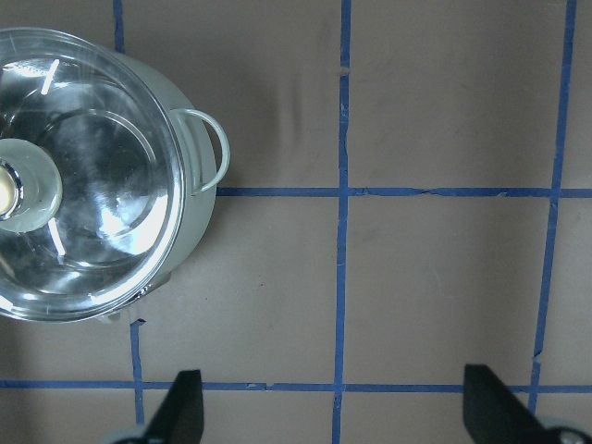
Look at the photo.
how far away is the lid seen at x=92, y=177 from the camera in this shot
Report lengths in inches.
17.7 inches.
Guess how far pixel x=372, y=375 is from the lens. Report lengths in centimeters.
51.9 centimeters.
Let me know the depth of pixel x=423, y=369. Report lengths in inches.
20.4 inches.
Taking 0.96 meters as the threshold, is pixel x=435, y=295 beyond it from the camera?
No.
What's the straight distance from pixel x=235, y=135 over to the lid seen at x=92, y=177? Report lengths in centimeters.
15.5 centimeters.
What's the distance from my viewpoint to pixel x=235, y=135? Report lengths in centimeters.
47.6 centimeters.
